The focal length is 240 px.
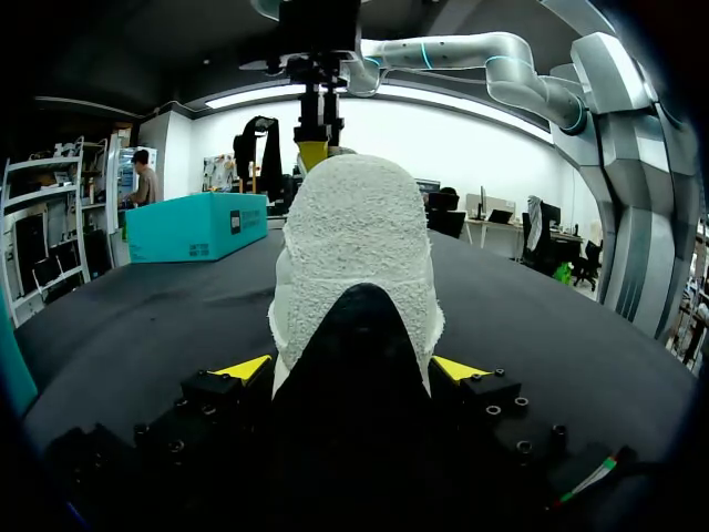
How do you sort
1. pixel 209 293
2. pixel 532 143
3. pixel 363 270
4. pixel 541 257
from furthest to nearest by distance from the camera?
pixel 532 143 → pixel 541 257 → pixel 209 293 → pixel 363 270

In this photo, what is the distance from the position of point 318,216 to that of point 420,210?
4.5cm

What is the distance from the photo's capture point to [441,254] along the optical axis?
50.4 cm

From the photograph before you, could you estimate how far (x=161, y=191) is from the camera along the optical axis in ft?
7.67

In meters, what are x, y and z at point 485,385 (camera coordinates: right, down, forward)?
(0.044, 0.037, 0.061)

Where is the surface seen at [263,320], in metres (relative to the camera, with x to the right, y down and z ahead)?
(-0.083, 0.046, 0.203)

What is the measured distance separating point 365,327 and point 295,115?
3.58 m

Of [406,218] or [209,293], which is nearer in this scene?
[406,218]

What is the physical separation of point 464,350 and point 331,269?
12.9 cm

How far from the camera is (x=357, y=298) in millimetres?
87

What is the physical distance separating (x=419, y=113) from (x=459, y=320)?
3.56 metres

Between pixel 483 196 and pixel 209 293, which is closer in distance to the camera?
pixel 209 293

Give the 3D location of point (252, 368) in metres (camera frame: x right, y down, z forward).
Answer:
(-0.042, 0.040, 0.085)

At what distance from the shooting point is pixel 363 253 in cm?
9.6

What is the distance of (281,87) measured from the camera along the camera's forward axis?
2206 millimetres

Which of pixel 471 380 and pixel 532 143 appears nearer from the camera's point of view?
pixel 471 380

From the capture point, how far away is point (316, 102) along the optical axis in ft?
0.53

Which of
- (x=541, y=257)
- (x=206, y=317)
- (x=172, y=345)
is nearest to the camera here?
(x=172, y=345)

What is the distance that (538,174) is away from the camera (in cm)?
295.3

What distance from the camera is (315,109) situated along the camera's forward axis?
16.4cm

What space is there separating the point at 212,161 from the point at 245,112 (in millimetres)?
912

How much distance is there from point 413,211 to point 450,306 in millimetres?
172

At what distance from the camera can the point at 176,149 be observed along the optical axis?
243.7 centimetres
